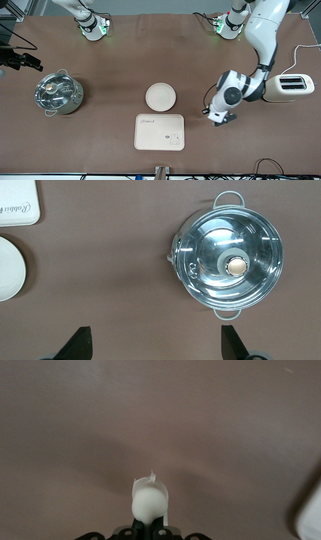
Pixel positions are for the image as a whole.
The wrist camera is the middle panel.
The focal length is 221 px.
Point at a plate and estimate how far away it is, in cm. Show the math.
Position in the image: (2, 268)
Edge pixels: (7, 240), (7, 299)
Size in the image = 299 - 240 = 59 px
True size ≈ 17.4 cm
Distance = focal length * true size / size in the image = 221 * 17.4 / 59 = 65.2 cm
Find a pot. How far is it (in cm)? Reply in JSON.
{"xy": [229, 261], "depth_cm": 45.0}
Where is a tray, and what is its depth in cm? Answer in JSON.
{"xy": [11, 183], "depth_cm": 59.3}
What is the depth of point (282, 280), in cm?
64.1
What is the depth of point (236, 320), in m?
0.66
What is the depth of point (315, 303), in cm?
65.3
